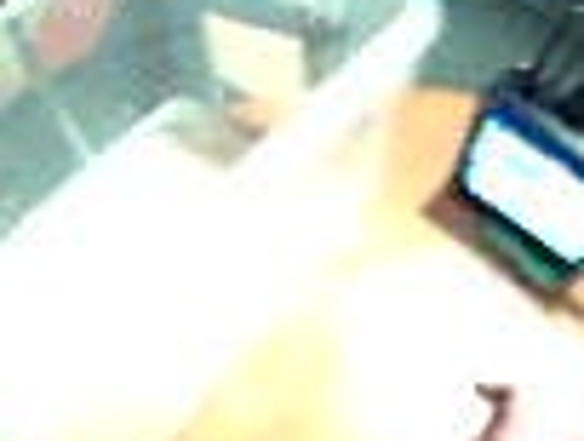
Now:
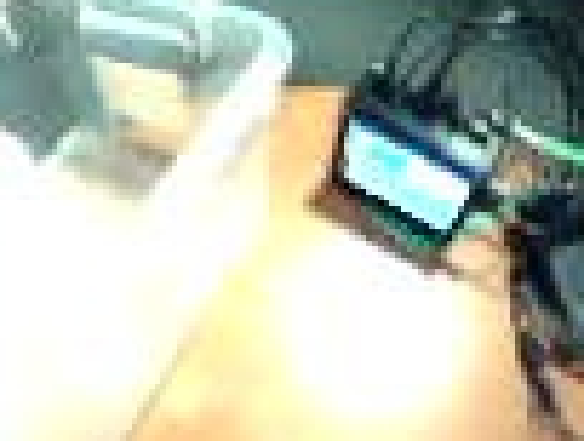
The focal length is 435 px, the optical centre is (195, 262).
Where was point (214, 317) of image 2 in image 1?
[301, 320]
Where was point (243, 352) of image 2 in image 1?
[328, 363]
